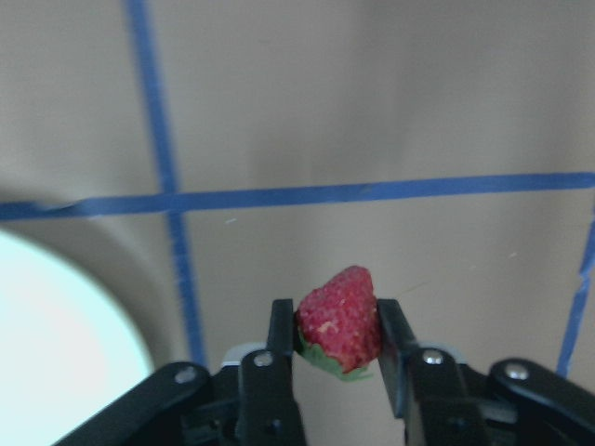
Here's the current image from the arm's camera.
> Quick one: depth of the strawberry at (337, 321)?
It's roughly 134 millimetres from the lens.
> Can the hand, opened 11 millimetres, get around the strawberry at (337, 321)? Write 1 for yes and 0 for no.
0
